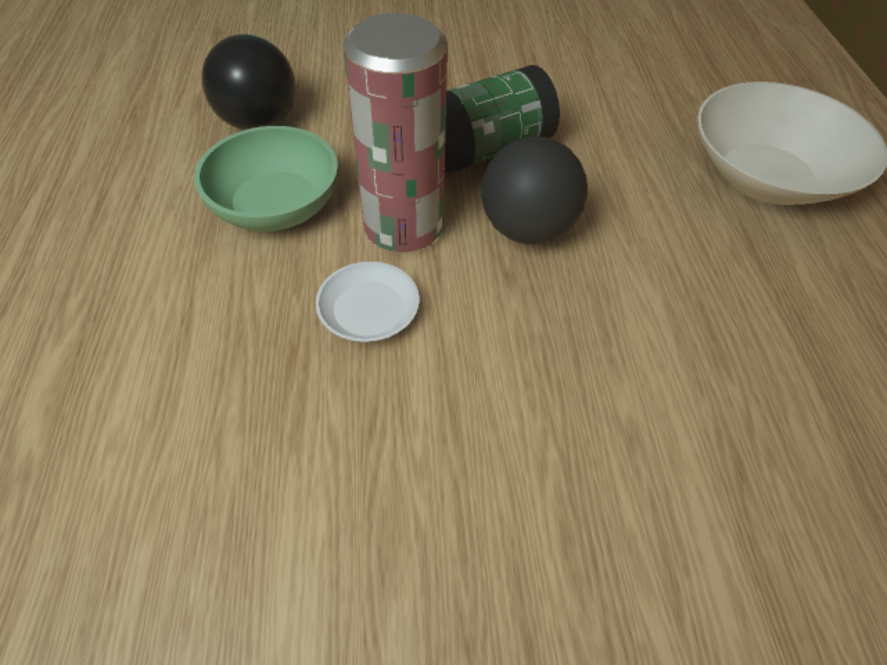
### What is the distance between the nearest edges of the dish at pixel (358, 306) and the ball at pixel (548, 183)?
6.4 cm

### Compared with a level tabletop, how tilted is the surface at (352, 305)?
0°

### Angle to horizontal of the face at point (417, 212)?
90°

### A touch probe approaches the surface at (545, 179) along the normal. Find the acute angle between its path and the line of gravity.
37°

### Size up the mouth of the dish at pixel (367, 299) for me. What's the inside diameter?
5.7 cm

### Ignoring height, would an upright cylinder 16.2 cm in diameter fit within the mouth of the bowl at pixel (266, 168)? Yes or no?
no

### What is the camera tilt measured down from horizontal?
54°

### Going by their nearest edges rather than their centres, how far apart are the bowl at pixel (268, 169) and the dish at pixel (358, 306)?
4.5 cm

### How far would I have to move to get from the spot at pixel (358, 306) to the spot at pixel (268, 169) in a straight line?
14.3 cm

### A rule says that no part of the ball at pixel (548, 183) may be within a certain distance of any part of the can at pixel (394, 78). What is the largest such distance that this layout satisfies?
2.4 cm

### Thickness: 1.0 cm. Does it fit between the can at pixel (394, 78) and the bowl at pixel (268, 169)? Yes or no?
yes

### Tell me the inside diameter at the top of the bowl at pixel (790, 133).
12.1 cm

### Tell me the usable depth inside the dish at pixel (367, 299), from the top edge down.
0.8 cm

